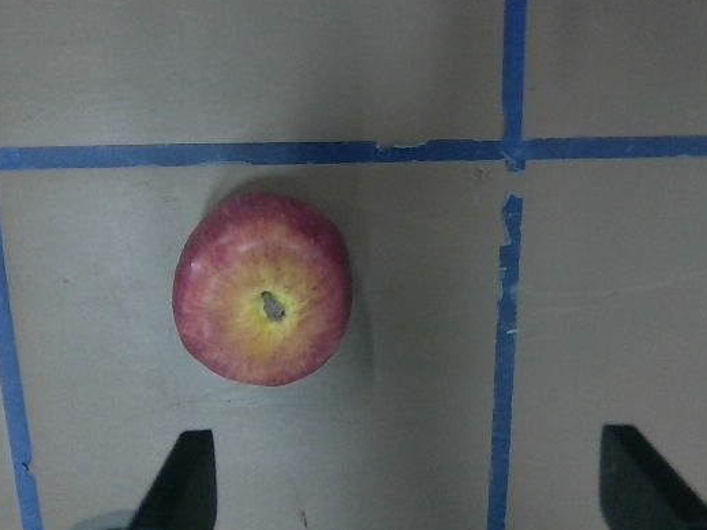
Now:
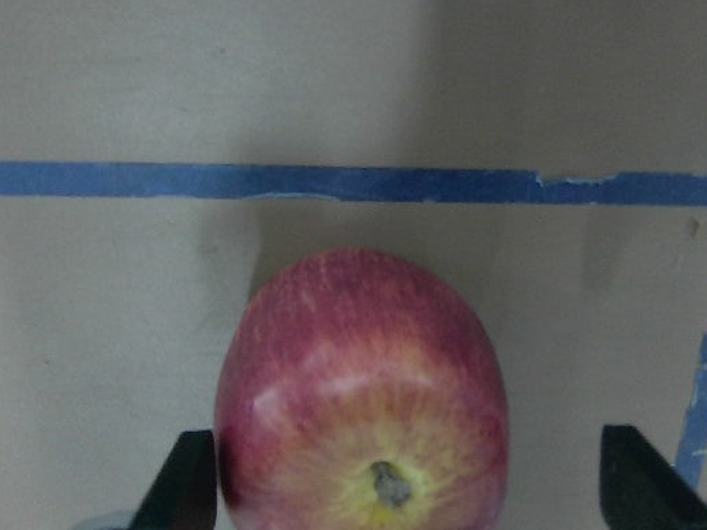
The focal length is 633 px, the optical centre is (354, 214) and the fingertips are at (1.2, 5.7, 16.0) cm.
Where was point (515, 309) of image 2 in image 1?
[369, 231]
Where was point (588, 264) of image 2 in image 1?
[416, 201]
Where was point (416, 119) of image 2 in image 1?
[298, 111]
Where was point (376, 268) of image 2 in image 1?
[269, 196]
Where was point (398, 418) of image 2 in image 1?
[271, 262]
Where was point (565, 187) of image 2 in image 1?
[395, 151]
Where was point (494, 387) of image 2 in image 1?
[333, 253]
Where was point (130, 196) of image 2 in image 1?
[119, 166]
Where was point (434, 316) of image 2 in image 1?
[299, 216]
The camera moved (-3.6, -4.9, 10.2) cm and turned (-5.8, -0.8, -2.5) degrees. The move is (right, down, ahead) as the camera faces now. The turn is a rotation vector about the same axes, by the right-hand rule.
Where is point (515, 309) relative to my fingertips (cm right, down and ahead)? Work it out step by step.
Match in image 1: (369, 231)
Lens distortion: small
Without the rotation = (369, 231) rotated by (5.8, 0.8, 2.5) degrees = (379, 168)
Disparity in y = 168 - 309 = -141 px
Pixels from centre = 168 - 214 = -46 px
Depth = (focal length · move down - pixels from centre · move ahead) / disparity = (633 · (-4.9) - (-46) · 10.2) / (-141) = (-3101.7 - (-469.2)) / (-141) = -2632.5 / (-141) = 18.7 cm
Right of the camera = (x - centre x) · depth / focal length = (515 - 354) · 18.7 / 633 = 4.8 cm
Down from the camera = (y - centre y) · depth / focal length = (309 - 214) · 18.7 / 633 = 2.8 cm
From the fingertips = (right, down, depth) - fingertips = (4.8, 2.8, 18.7) - (1.2, 5.7, 16.0) = (3.6, -2.9, 2.7) cm
Between the fingers? no
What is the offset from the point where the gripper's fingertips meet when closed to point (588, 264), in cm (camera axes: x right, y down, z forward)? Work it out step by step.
Match in image 1: (416, 201)
Lens distortion: small
Without the rotation = (416, 201) rotated by (5.8, 0.8, 2.5) degrees = (427, 139)
Disparity in x = 427 - 588 = -161 px
Pixels from centre = 427 - 354 = 73 px
Depth = (focal length · move right - pixels from centre · move ahead) / disparity = (633 · (-3.6) - 73 · 10.2) / (-161) = (-2278.8 - 744.6) / (-161) = -3023.4 / (-161) = 18.8 cm
Right of the camera = (x - centre x) · depth / focal length = (588 - 354) · 18.8 / 633 = 6.9 cm
Down from the camera = (y - centre y) · depth / focal length = (264 - 214) · 18.8 / 633 = 1.5 cm
From the fingertips = (right, down, depth) - fingertips = (6.9, 1.5, 18.8) - (1.2, 5.7, 16.0) = (5.7, -4.2, 2.8) cm
Between the fingers? no
